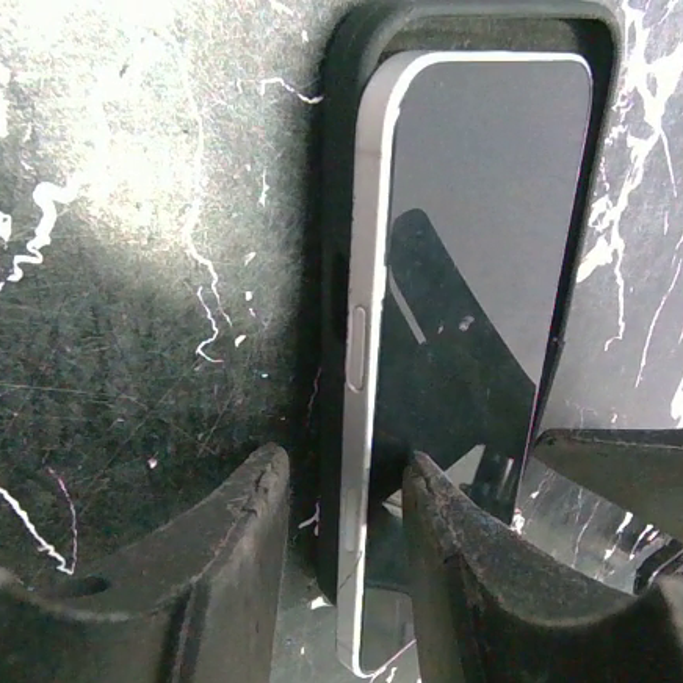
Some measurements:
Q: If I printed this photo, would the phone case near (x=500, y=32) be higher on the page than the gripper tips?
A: Yes.
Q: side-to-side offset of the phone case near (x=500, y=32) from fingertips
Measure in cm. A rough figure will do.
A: It's 3 cm right.
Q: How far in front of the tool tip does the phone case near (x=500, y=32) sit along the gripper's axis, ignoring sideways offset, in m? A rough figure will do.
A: 0.05 m more.
